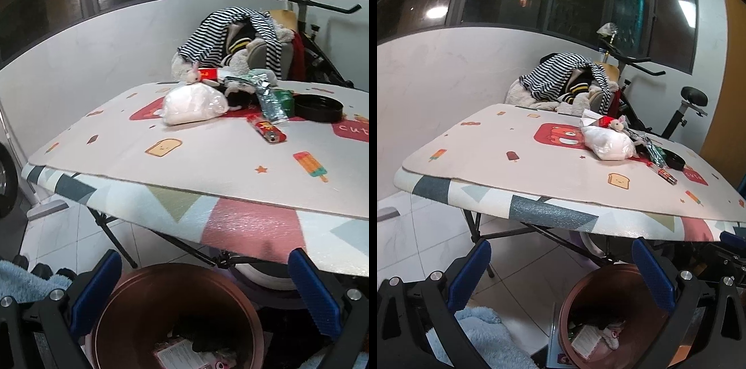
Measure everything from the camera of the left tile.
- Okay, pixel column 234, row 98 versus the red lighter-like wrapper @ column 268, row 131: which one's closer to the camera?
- The red lighter-like wrapper @ column 268, row 131
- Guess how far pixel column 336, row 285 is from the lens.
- 6.4 centimeters
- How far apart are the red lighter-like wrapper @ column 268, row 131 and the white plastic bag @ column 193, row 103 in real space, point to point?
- 12.3 centimeters
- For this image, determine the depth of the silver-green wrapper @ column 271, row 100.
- 28.1 centimeters
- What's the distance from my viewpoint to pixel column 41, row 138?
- 107.9 centimeters
